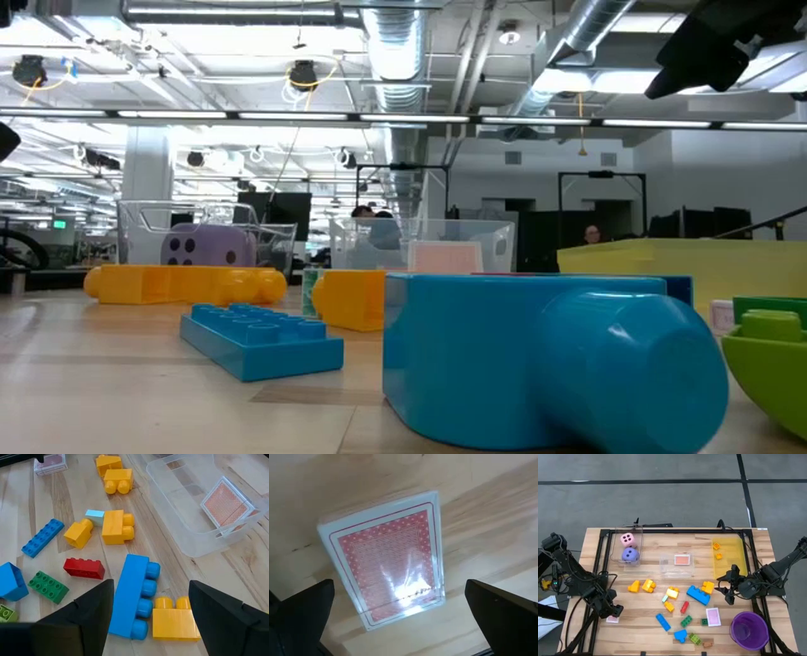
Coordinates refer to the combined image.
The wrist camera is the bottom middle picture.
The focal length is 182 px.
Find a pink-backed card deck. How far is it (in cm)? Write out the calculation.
Pixel: (387, 558)
Opposite edges: (341, 578), (440, 545)
Apparent span = sqrt((440 - 341)^2 + (578 - 545)^2) = 104 px
Physical span ≈ 7.5 cm
Distance from the camera = focal length * physical span / apparent span = 182 * 7.5 / 104 = 13.1 cm
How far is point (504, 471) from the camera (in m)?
0.121
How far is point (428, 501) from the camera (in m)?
0.113
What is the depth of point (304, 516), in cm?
10.8
